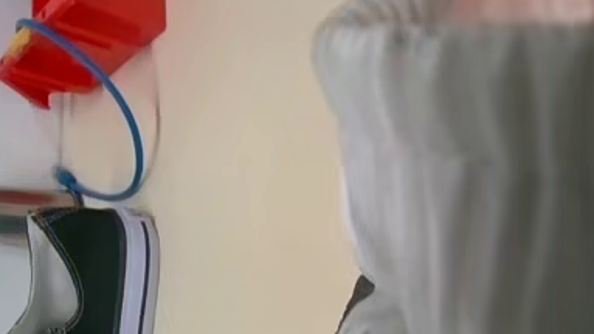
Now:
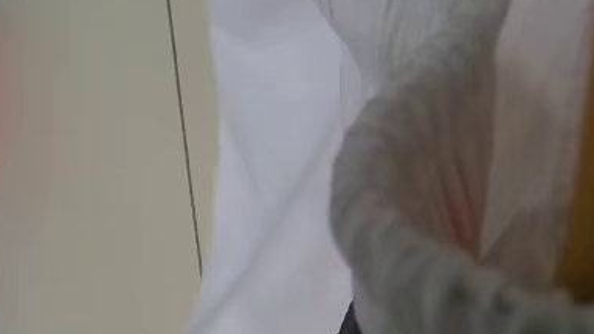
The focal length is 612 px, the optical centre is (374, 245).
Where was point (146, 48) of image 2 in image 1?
out of view
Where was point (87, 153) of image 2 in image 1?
[267, 0]
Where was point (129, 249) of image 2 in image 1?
[302, 76]
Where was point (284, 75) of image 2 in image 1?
out of view
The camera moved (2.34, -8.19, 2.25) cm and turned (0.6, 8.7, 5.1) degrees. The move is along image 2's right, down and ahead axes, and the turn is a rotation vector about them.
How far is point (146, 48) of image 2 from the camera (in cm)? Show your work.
In image 1: out of view, so can't triangulate
Depth by eye ≈ 28.3 cm
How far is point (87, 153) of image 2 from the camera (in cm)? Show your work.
In image 1: (267, 0)
Lens distortion: small
Without the rotation = (267, 0) rotated by (-0.6, -8.7, -5.1) degrees = (146, 12)
Shift in y = 12 − 153 = -141 px
Pixels from centre = 12 − 245 = -233 px
Depth = (focal length × move down − pixels from centre × move ahead) ÷ shift = (612 × (-8.19) − (-233) × 2.25) ÷ (-141) = (-5012.28 − (-524.25)) ÷ (-141) = -4488.03 ÷ (-141) = 31.8 cm
